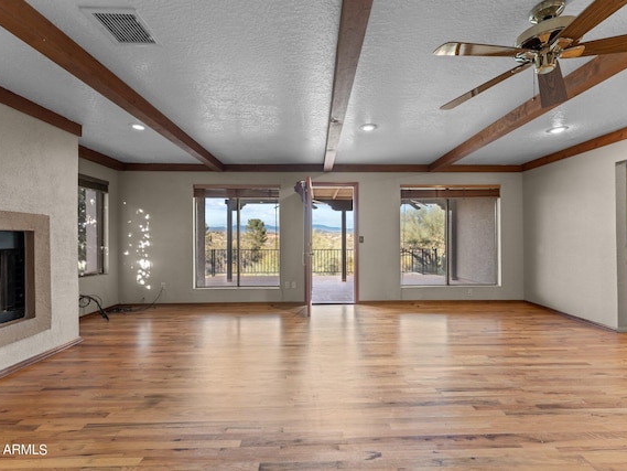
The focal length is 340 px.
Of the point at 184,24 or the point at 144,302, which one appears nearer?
the point at 184,24

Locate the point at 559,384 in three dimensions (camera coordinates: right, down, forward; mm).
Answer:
(1964, 1188, 2651)

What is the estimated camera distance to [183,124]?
3722mm

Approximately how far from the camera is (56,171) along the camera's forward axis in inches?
140

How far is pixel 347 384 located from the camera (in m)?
2.71

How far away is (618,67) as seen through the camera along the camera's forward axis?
2322mm

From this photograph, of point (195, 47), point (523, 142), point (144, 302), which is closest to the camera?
point (195, 47)

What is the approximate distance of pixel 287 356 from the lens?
3337 millimetres

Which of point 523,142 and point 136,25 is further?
point 523,142

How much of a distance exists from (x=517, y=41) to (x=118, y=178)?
5.93m

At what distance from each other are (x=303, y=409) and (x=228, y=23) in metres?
2.49

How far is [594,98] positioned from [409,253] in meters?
3.68

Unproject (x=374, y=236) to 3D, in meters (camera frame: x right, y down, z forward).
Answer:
(1.06, 0.02, 5.87)

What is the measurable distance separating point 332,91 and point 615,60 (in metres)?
2.00

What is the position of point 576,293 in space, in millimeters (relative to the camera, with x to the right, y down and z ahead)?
(3740, 829, 4704)

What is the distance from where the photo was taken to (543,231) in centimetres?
538

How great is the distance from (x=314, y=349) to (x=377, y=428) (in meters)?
1.49

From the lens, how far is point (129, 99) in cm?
285

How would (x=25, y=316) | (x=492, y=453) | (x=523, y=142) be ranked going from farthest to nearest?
(x=523, y=142)
(x=25, y=316)
(x=492, y=453)

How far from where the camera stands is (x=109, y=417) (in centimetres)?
227

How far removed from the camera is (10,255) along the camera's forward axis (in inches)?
125

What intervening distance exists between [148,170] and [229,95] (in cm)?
351

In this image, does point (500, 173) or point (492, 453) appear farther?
point (500, 173)
